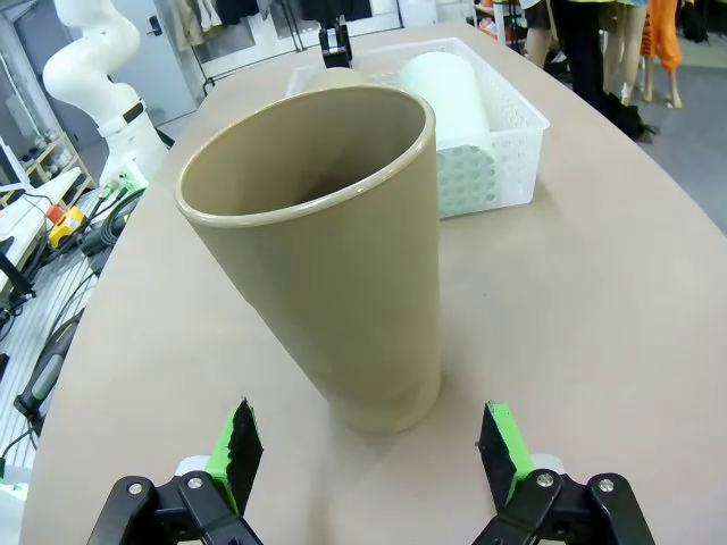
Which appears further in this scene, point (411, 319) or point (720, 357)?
point (720, 357)

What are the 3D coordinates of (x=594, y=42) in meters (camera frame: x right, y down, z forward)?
(1.005, -1.076, 1.408)

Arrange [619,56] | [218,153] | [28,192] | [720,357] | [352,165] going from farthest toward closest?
[619,56] → [28,192] → [720,357] → [352,165] → [218,153]

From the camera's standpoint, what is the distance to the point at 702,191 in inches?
55.72

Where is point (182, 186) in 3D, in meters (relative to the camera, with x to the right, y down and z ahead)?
(-0.059, -0.031, 0.120)

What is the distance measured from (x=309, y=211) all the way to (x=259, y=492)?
7.10 inches

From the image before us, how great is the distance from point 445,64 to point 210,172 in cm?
28.3

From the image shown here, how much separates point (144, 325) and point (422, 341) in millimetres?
264

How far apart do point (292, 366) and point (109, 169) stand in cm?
78.3

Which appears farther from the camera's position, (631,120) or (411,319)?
(631,120)

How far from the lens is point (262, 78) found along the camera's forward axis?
71.8cm

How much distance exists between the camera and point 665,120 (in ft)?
6.02

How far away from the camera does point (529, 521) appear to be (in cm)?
7.5

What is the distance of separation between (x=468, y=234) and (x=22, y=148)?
11.798 feet

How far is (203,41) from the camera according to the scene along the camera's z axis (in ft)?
9.99

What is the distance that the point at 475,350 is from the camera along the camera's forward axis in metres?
0.24

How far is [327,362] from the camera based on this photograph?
0.15m

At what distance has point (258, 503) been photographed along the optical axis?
7.96 inches

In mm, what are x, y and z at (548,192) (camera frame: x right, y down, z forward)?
(152, -78, 319)

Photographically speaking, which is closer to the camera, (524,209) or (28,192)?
(524,209)

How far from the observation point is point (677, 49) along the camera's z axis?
1.69 m

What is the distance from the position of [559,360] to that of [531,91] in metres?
0.38

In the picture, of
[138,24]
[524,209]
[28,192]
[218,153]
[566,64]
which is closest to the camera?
[218,153]
